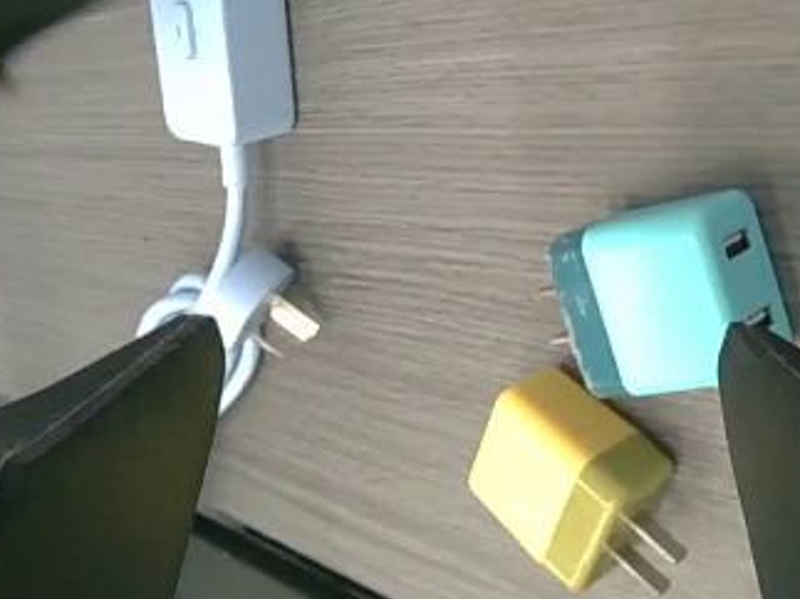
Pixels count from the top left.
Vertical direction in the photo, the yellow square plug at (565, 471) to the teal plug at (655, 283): up.
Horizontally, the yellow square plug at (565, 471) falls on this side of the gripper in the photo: right
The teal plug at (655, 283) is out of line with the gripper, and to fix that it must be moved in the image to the left.
